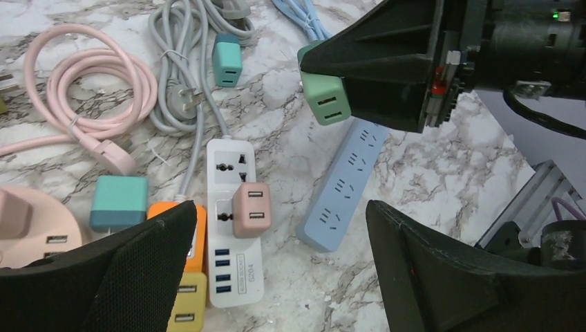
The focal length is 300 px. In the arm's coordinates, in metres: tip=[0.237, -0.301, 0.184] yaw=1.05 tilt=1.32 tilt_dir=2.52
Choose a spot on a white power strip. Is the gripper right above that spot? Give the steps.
White power strip: pixel (235, 256)
Spot straight below the gripper: (225, 250)
Offset right in the picture: about 0.008 m
Offset up in the picture: about -0.004 m
Picture right, in the arm's axes = (cos(yaw), sin(yaw)) = (cos(1.05), sin(1.05)) = (0.498, 0.867)
Picture up, in the arm's axes = (-sin(yaw), cos(yaw)) = (-0.867, 0.498)
Move = offset right * picture right + offset up * picture up = 0.008 * (0.498, 0.867) + (-0.004) * (-0.867, 0.498) = (0.007, 0.005) m
Target = tip + move = (0.237, -0.301) + (0.007, 0.005) = (0.244, -0.296) m
Distance to move = sqrt(0.007^2 + 0.005^2) = 0.009 m
Lined up (within 0.02 m)? 0.009 < 0.02, so yes
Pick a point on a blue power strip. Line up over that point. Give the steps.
Blue power strip: pixel (322, 229)
Spot straight below the gripper: (225, 250)
Offset right in the picture: about 0.098 m
Offset up in the picture: about 0.028 m
Picture right, in the arm's axes = (cos(yaw), sin(yaw)) = (cos(1.05), sin(1.05)) = (0.498, 0.867)
Picture up, in the arm's axes = (-sin(yaw), cos(yaw)) = (-0.867, 0.498)
Move = offset right * picture right + offset up * picture up = 0.098 * (0.498, 0.867) + 0.028 * (-0.867, 0.498) = (0.025, 0.099) m
Target = tip + move = (0.237, -0.301) + (0.025, 0.099) = (0.262, -0.202) m
Distance to move = sqrt(0.025^2 + 0.099^2) = 0.102 m
Already lined up (within 0.02 m)? 0.102 >= 0.02, so no
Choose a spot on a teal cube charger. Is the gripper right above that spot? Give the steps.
Teal cube charger: pixel (121, 197)
Spot straight below the gripper: (225, 250)
Offset right in the picture: about -0.093 m
Offset up in the picture: about 0.039 m
Picture right, in the arm's axes = (cos(yaw), sin(yaw)) = (cos(1.05), sin(1.05)) = (0.498, 0.867)
Picture up, in the arm's axes = (-sin(yaw), cos(yaw)) = (-0.867, 0.498)
Move = offset right * picture right + offset up * picture up = -0.093 * (0.498, 0.867) + 0.039 * (-0.867, 0.498) = (-0.080, -0.061) m
Target = tip + move = (0.237, -0.301) + (-0.080, -0.061) = (0.157, -0.362) m
Distance to move = sqrt((-0.080)^2 + (-0.061)^2) = 0.101 m
Lined up (within 0.02 m)? 0.101 >= 0.02, so no
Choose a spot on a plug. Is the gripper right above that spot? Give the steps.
Plug: pixel (324, 91)
Spot straight below the gripper: (225, 250)
Offset right in the picture: about 0.029 m
Offset up in the picture: about 0.084 m
Picture right, in the arm's axes = (cos(yaw), sin(yaw)) = (cos(1.05), sin(1.05)) = (0.498, 0.867)
Picture up, in the arm's axes = (-sin(yaw), cos(yaw)) = (-0.867, 0.498)
Move = offset right * picture right + offset up * picture up = 0.029 * (0.498, 0.867) + 0.084 * (-0.867, 0.498) = (-0.058, 0.067) m
Target = tip + move = (0.237, -0.301) + (-0.058, 0.067) = (0.179, -0.234) m
Distance to move = sqrt((-0.058)^2 + 0.067^2) = 0.089 m
Lined up (within 0.02 m)? 0.089 >= 0.02, so no
